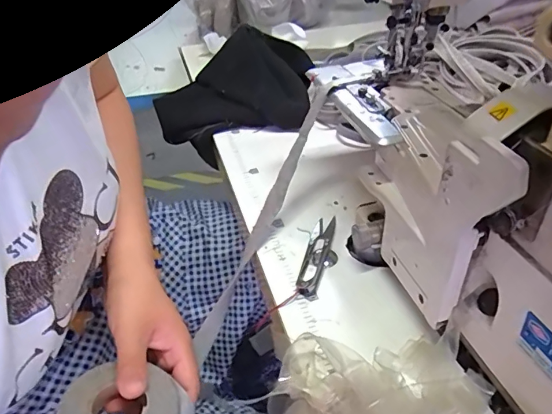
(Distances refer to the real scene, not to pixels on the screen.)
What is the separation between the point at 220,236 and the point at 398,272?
0.855 ft

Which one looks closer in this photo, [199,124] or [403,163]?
[403,163]

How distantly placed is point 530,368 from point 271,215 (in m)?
0.245

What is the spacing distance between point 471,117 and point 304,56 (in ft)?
1.553

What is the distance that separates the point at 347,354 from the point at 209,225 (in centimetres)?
31.6

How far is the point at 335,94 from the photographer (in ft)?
1.377

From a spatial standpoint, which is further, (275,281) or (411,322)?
(275,281)

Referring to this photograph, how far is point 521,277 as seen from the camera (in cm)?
26.0

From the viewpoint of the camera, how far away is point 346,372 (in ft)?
0.947

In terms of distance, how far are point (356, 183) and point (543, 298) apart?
27.8 centimetres

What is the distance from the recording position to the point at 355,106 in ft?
1.308

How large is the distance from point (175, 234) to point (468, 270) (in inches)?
14.55

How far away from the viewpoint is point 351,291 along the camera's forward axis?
0.390 meters

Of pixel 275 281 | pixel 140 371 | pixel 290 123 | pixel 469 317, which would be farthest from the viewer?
pixel 290 123

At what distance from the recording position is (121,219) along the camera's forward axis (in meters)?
0.414

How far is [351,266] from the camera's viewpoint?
0.413 metres

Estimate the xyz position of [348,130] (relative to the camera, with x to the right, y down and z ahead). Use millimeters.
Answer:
(91, -96, 574)

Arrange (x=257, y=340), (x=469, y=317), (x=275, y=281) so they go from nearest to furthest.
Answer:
1. (x=469, y=317)
2. (x=275, y=281)
3. (x=257, y=340)

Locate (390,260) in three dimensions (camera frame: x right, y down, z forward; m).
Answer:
(0.095, 0.044, 0.376)

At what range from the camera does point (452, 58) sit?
1.727ft

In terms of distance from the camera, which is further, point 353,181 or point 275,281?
point 353,181

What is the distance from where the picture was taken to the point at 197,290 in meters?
0.556

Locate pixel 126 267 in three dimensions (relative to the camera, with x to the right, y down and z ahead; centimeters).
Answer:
(-13.0, 5.2, 39.5)
